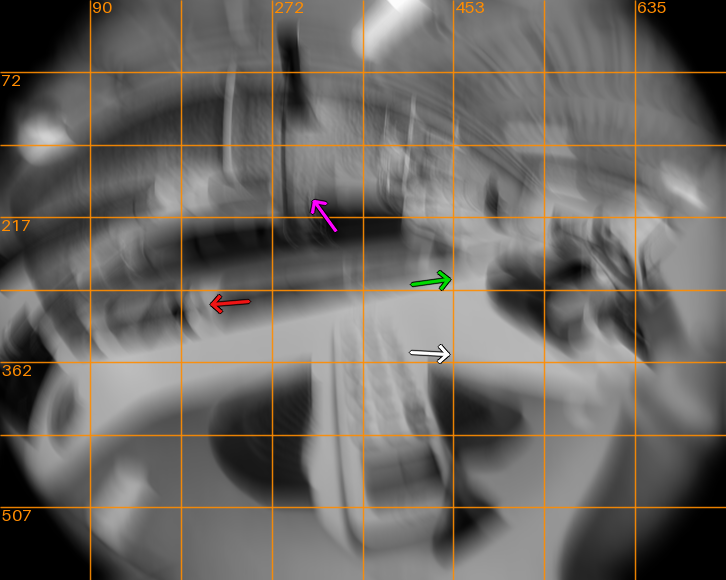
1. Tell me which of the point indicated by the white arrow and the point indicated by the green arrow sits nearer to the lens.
the point indicated by the white arrow
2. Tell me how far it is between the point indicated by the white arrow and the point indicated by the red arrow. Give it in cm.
165.0 cm
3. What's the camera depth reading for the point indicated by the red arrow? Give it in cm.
111.4 cm
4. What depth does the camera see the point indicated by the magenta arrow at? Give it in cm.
219.7 cm
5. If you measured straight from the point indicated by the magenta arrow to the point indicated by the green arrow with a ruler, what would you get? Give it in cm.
243.4 cm
